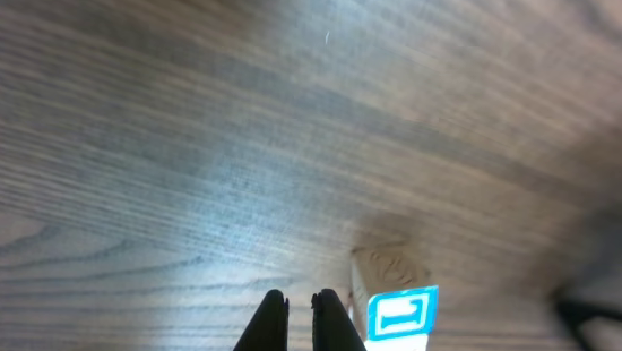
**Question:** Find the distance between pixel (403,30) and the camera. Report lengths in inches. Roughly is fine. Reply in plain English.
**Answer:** Pixel (403,30) lies at roughly 5in from the camera.

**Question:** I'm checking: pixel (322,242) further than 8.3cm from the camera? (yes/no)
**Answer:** yes

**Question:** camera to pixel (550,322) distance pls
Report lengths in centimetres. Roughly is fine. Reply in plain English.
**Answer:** The camera sees pixel (550,322) at a depth of 23cm.

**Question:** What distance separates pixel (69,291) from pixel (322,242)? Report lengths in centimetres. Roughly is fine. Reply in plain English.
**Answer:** The segment joining pixel (69,291) and pixel (322,242) has a length of 12cm.

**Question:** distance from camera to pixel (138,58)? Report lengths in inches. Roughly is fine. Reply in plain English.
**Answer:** Looking through the camera, pixel (138,58) is about 5in away.

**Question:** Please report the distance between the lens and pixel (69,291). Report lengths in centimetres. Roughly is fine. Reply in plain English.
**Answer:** Pixel (69,291) has a depth from the camera of 17cm.

